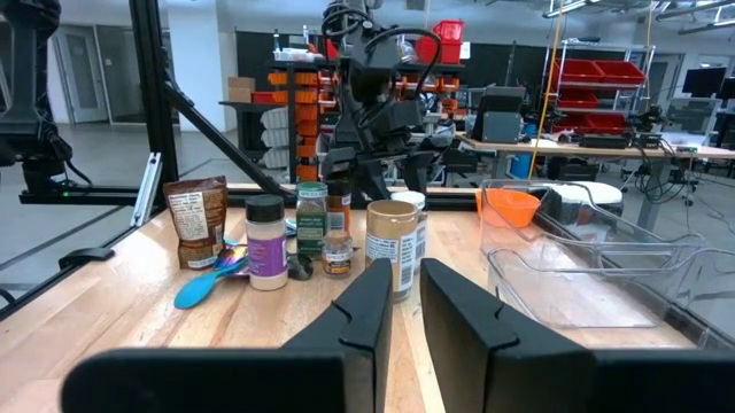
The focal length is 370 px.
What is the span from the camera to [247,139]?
3338 mm

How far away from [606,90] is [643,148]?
5.471 ft

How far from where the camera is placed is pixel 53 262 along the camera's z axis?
2.19 metres

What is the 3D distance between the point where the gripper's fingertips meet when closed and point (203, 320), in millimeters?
346

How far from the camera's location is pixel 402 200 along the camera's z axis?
0.46m

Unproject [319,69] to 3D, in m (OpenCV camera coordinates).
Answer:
(-0.322, -0.928, 2.458)

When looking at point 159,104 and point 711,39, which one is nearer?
point 159,104

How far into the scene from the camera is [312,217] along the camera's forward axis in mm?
505

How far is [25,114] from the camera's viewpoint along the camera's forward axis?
64.0 centimetres

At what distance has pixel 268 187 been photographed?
0.73m

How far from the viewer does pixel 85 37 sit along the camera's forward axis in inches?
178.08

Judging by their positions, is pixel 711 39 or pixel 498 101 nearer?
pixel 498 101

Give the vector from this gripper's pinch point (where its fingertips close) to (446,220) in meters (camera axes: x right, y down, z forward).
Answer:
(0.137, 0.003, 0.598)

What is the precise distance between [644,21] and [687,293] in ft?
18.91

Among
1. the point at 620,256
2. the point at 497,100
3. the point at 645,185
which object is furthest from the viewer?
the point at 645,185

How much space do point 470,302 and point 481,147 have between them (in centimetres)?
224.8

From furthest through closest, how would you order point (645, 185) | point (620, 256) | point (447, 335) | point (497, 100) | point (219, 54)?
point (219, 54) > point (645, 185) > point (497, 100) > point (620, 256) > point (447, 335)

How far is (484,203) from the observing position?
0.64 m

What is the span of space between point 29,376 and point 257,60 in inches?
159.31

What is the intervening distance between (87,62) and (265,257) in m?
5.68

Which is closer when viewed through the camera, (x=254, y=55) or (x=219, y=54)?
(x=254, y=55)

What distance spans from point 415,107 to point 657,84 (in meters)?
5.78

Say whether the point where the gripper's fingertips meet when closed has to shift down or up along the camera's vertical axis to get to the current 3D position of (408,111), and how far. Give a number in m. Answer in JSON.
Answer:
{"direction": "up", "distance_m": 0.139}

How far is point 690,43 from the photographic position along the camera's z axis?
4.56 meters

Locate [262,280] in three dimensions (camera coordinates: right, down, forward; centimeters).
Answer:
(-12.6, 8.4, 44.0)

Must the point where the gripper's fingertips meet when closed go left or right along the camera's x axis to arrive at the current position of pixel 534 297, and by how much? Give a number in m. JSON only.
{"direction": "right", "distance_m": 0.193}

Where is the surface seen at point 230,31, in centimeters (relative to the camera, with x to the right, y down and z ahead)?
(-161.4, -208.0, 431.7)
